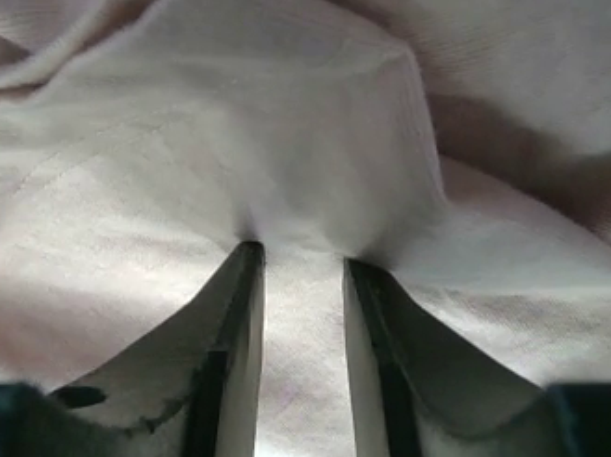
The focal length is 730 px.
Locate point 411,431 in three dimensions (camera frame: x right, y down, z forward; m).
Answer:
(0.011, 0.021, 0.076)

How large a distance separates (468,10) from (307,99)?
1.03 inches

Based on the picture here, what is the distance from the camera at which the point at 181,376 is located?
0.279 ft

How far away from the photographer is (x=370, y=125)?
10.2cm

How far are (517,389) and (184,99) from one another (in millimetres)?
60

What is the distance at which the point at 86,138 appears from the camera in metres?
0.116

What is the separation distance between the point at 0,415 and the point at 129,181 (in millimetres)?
91

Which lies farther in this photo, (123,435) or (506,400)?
(506,400)

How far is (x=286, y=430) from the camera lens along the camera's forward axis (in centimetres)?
19.1

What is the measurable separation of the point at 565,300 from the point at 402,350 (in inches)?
1.98

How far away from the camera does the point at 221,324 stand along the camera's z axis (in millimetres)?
105

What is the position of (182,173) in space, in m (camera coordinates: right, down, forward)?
(-0.021, -0.009, 0.122)

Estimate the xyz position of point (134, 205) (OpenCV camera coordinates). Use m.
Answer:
(-0.031, -0.004, 0.130)

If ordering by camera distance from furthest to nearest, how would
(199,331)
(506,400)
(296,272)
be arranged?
(296,272)
(199,331)
(506,400)

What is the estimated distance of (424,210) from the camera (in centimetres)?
11.2

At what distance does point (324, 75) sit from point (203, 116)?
0.023m

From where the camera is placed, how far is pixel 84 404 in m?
0.074

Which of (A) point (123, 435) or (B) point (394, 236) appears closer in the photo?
(A) point (123, 435)

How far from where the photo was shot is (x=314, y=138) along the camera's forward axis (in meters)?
0.108

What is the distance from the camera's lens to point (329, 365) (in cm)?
17.0

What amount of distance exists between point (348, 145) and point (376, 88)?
0.013 meters

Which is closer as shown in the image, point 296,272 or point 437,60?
point 437,60

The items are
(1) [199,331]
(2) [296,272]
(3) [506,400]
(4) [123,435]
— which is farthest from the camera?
(2) [296,272]
